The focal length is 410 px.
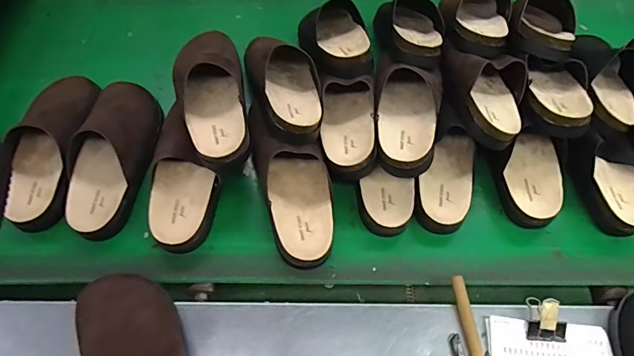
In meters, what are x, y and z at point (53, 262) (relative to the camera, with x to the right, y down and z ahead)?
(-0.388, 0.125, 0.608)

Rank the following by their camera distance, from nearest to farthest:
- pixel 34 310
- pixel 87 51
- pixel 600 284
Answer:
pixel 34 310
pixel 600 284
pixel 87 51

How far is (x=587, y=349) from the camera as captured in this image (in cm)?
53.0

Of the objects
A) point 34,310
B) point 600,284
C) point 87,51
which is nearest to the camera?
point 34,310

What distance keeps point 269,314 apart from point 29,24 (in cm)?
73.9

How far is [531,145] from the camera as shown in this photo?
677mm

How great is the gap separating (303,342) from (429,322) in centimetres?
16.9

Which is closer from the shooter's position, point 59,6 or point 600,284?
point 600,284

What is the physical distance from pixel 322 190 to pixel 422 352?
26.2cm

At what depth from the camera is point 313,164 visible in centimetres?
65.6

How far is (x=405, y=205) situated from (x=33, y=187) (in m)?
0.564

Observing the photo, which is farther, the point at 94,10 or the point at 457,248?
the point at 94,10

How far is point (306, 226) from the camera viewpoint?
603 mm

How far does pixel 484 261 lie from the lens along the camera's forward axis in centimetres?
62.0

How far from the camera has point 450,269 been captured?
0.614m

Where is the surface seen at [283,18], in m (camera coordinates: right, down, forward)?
(-0.068, -0.328, 0.849)

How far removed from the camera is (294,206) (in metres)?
0.618

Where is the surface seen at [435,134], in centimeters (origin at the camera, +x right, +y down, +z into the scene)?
(17.1, -6.2, 59.7)

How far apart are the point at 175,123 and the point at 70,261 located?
254 mm

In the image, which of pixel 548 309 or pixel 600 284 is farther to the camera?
pixel 600 284

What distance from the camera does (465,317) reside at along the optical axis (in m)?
0.547

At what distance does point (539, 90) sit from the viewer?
64.8 cm

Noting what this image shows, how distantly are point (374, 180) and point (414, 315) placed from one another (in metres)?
0.210
